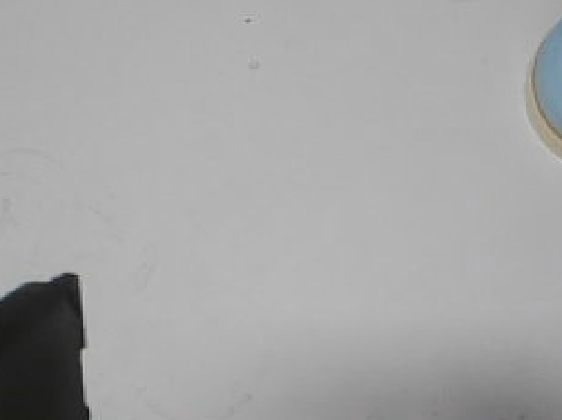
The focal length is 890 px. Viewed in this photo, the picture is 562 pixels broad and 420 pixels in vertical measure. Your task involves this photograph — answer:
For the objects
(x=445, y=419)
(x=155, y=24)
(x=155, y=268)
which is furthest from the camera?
(x=155, y=24)

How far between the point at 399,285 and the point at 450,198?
1.46 inches

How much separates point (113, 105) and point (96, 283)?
69 mm

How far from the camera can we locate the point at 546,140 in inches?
12.60

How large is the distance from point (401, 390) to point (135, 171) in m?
0.13

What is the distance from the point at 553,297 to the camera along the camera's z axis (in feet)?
1.02

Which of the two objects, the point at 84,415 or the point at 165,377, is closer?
the point at 84,415

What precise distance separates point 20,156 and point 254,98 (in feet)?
0.30

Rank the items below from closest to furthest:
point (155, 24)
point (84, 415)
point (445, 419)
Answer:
point (84, 415) < point (445, 419) < point (155, 24)

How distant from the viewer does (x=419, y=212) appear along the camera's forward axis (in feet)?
1.06

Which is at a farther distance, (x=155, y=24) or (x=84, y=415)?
(x=155, y=24)

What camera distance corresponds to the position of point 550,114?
0.31 metres

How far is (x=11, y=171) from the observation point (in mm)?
355

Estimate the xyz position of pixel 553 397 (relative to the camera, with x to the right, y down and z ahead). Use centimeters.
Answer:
(9.3, 6.4, 30.2)

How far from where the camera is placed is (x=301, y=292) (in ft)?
1.07

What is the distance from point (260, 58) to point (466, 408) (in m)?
0.15

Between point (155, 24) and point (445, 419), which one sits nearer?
point (445, 419)

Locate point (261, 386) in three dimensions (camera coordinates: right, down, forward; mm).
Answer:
(-6, 61, 320)

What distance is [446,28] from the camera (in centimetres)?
34.0

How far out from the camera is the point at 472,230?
1.051ft

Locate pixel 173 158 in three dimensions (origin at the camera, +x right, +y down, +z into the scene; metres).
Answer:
(-0.041, -0.020, 0.345)

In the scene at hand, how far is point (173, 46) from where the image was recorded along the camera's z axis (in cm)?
35.6

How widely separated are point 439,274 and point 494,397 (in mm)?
46
